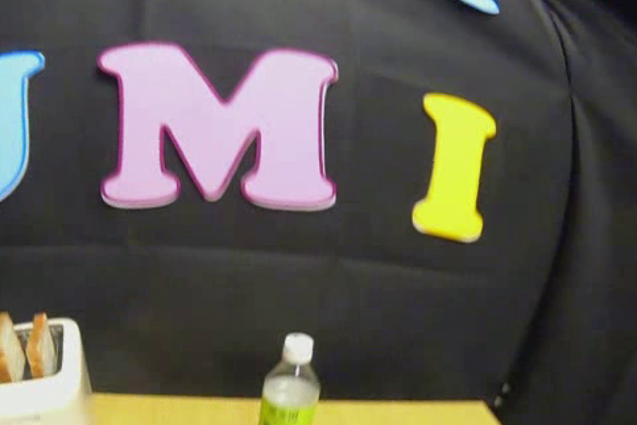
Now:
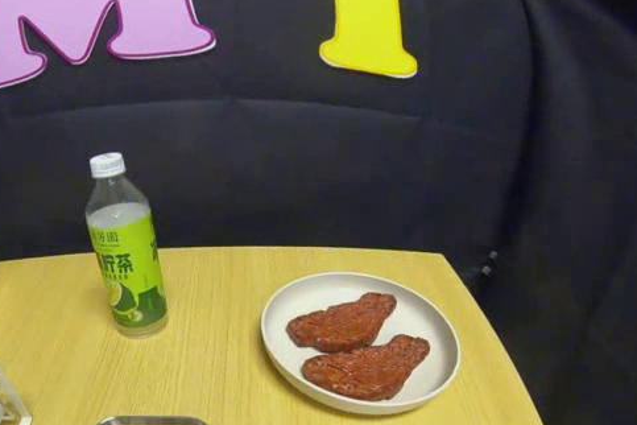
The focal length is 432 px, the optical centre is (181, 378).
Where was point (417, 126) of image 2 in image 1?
[471, 284]
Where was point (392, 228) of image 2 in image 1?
[436, 375]
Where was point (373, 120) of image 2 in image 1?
[440, 284]
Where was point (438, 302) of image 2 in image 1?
out of view
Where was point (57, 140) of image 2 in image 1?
[178, 279]
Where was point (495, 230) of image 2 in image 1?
[511, 368]
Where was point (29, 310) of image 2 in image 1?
out of view
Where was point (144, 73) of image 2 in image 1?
[268, 225]
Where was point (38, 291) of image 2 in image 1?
out of view
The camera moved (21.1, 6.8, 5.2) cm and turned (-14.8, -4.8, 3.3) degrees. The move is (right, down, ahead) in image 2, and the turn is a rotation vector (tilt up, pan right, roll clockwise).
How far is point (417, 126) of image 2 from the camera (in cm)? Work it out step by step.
In image 1: (471, 284)
Lens distortion: too large to triangulate
Depth ~ 49.3 cm
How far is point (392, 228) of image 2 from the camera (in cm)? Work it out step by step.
In image 1: (436, 375)
Lens distortion: too large to triangulate
Depth ~ 65.4 cm
